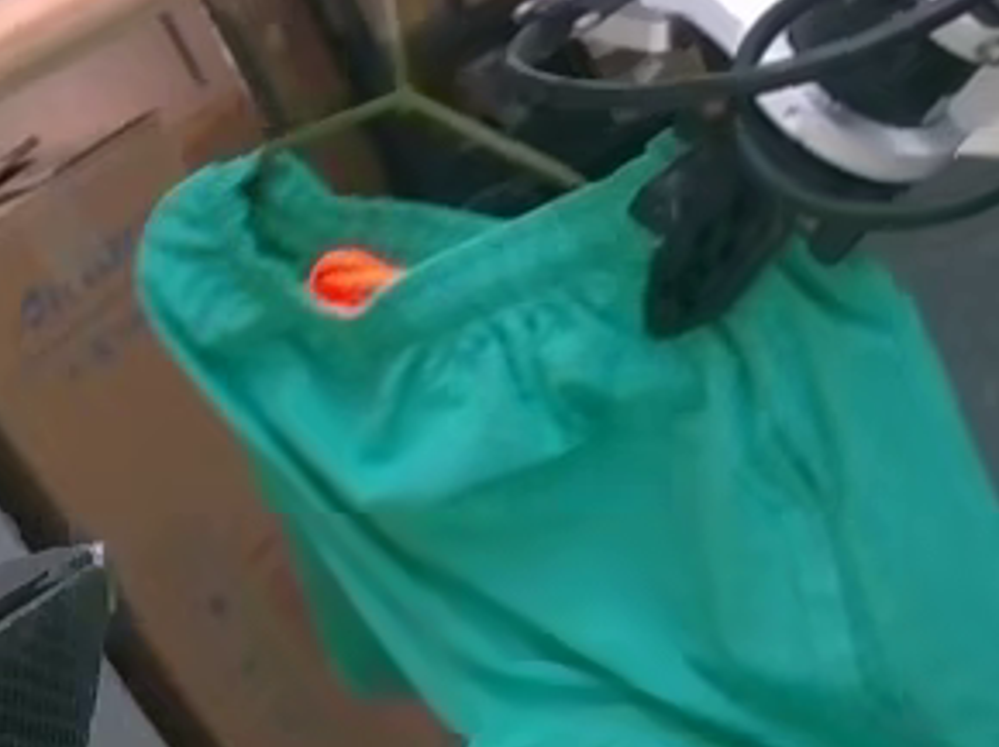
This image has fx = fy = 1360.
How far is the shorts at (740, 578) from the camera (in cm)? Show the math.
True span ~ 20.8 cm
Edges: (454, 733), (976, 451)
Apparent span = sqrt((976 - 454)**2 + (733 - 451)**2) = 593 px
Distance = focal length * true span / apparent span = 1360 * 20.8 / 593 = 47.7 cm
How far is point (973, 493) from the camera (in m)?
0.420
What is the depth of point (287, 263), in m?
0.464
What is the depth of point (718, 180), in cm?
37.5
